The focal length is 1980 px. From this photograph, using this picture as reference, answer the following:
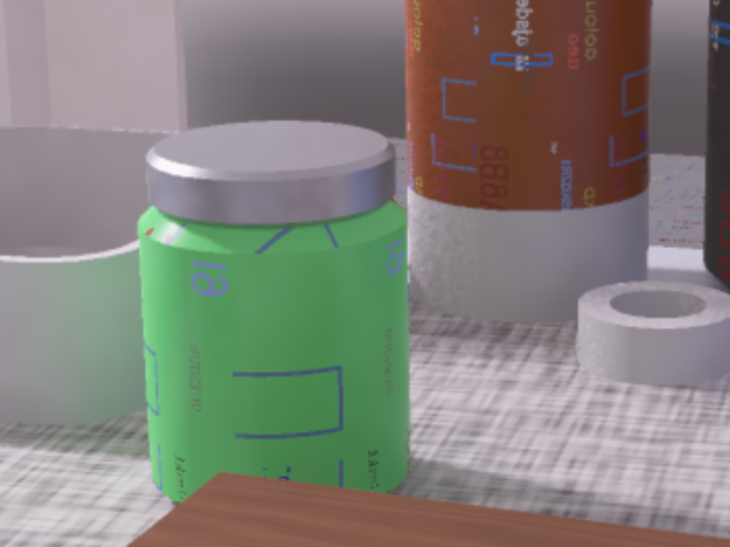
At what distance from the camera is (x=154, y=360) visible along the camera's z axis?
1.715ft

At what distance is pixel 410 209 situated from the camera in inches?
28.06

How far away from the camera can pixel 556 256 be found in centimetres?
68.1

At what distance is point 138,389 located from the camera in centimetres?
61.0

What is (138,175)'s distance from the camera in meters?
0.767

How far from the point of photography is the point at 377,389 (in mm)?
518

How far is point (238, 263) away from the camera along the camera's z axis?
0.497 metres

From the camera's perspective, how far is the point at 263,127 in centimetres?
54.5

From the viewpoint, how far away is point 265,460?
1.675 ft
